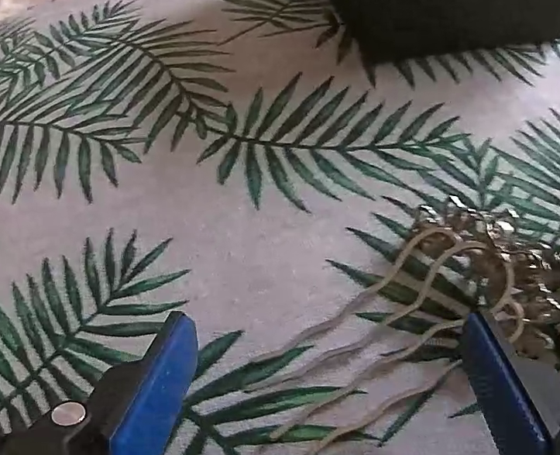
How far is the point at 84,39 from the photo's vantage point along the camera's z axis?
261 mm

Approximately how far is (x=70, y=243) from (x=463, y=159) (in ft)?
0.517

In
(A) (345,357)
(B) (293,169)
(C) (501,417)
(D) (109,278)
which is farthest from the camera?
(B) (293,169)

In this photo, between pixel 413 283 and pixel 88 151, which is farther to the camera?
pixel 88 151

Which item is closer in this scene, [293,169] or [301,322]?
[301,322]

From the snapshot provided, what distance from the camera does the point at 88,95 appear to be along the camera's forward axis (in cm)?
22.5

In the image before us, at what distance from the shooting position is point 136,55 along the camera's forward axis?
241 mm

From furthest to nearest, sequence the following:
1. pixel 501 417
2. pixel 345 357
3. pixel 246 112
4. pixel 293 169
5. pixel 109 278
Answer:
pixel 246 112
pixel 293 169
pixel 109 278
pixel 345 357
pixel 501 417

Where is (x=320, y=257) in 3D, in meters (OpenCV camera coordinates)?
(0.013, 0.010, 0.159)

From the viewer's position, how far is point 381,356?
136mm

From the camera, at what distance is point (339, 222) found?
0.546 ft

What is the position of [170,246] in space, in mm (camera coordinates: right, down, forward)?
(-39, 7, 166)

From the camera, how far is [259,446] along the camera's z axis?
12.4cm

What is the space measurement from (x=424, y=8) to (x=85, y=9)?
0.228 m

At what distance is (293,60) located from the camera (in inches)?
8.94

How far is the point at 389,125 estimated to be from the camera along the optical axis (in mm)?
194

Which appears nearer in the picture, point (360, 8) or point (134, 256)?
point (134, 256)

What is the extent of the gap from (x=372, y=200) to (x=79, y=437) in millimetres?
129

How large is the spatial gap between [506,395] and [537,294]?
6.5cm

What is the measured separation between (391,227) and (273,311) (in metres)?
0.051

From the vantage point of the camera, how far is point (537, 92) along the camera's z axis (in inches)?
8.01

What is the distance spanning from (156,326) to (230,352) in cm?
2.6

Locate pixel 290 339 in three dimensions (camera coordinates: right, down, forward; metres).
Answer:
(0.003, 0.034, 0.143)
